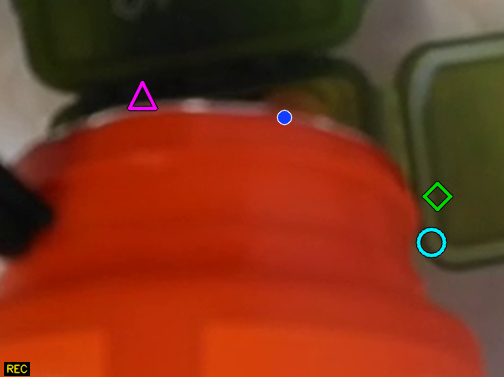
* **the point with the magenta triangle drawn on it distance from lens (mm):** 113
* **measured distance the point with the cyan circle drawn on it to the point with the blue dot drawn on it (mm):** 46
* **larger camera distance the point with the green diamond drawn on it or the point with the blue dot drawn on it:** point with the green diamond drawn on it
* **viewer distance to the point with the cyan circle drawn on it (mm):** 122
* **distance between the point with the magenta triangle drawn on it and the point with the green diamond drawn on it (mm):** 39
